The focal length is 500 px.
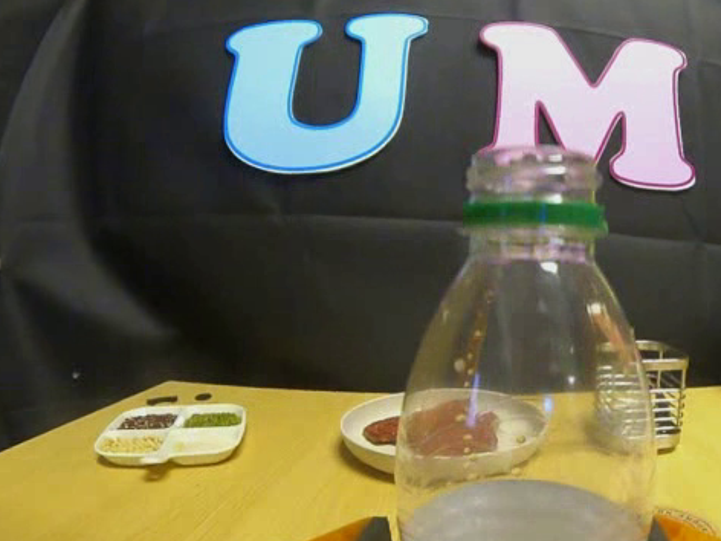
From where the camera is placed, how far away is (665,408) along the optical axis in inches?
14.54

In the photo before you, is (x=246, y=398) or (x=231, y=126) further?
(x=231, y=126)

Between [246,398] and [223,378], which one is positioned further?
[223,378]

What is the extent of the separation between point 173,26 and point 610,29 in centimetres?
74.1

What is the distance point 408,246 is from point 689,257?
41.7cm

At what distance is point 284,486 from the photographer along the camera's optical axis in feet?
1.194

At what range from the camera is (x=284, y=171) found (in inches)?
27.27

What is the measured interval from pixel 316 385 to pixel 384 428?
0.800 feet

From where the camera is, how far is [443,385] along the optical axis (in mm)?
106

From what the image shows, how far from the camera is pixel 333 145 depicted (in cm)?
68.4

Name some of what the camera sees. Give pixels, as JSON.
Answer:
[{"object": "bench", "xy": [38, 531]}]

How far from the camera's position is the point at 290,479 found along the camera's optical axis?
14.91 inches

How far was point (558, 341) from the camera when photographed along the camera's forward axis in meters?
0.097

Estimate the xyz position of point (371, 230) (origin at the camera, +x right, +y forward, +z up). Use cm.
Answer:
(1.4, 67.3, 6.2)

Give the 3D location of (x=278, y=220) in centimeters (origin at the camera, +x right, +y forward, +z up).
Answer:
(-11.7, 69.5, 7.9)

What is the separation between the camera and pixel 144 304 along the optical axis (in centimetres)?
74.4

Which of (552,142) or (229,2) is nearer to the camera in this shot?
(552,142)

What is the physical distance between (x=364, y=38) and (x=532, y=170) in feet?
2.284
